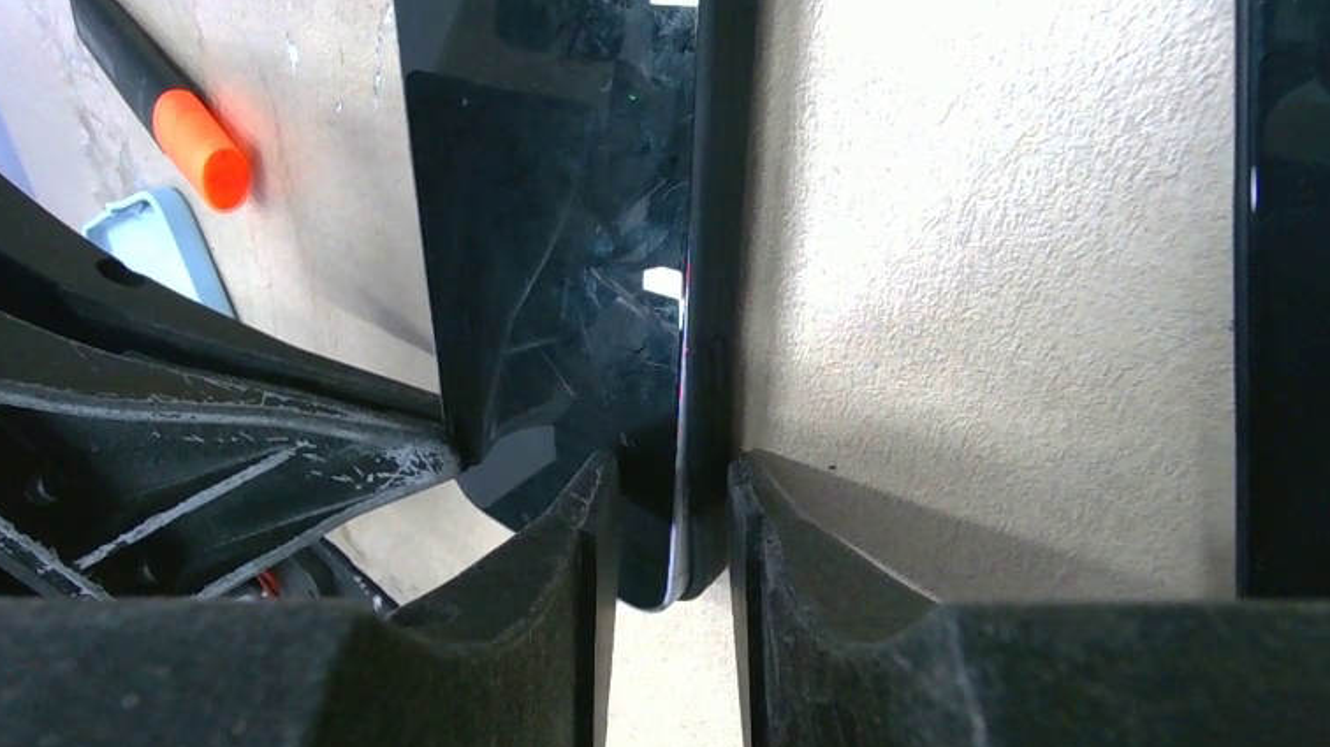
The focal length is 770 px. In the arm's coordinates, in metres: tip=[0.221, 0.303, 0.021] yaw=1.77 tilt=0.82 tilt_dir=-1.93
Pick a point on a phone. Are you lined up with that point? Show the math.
Phone: pixel (572, 51)
Going straight down, the gripper lands at: (674, 466)
Error right in the picture ~ -0.017 m
Error up in the picture ~ 0.075 m
Picture right, in the arm's axes = (cos(yaw), sin(yaw)) = (cos(1.77), sin(1.77)) = (-0.198, 0.980)
Picture up, in the arm's axes = (-sin(yaw), cos(yaw)) = (-0.980, -0.198)
Move = error right * picture right + error up * picture up = -0.017 * (-0.198, 0.980) + 0.075 * (-0.980, -0.198) = (-0.070, -0.032) m
Goal = tip + move = (0.221, 0.303) + (-0.070, -0.032) = (0.151, 0.271) m
Distance to move = sqrt((-0.070)**2 + (-0.032)**2) = 0.077 m
Lined up (within 0.02 m)? 0.077 >= 0.02, so no
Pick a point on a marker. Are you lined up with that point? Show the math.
Marker: pixel (148, 78)
Going straight down, the gripper lands at: (674, 466)
Error right in the picture ~ -0.223 m
Error up in the picture ~ 0.055 m
Picture right, in the arm's axes = (cos(yaw), sin(yaw)) = (cos(1.77), sin(1.77)) = (-0.198, 0.980)
Picture up, in the arm's axes = (-sin(yaw), cos(yaw)) = (-0.980, -0.198)
Move = error right * picture right + error up * picture up = -0.223 * (-0.198, 0.980) + 0.055 * (-0.980, -0.198) = (-0.010, -0.229) m
Goal = tip + move = (0.221, 0.303) + (-0.010, -0.229) = (0.211, 0.074) m
Distance to move = sqrt((-0.010)**2 + (-0.229)**2) = 0.229 m
Lined up (within 0.02 m)? 0.229 >= 0.02, so no
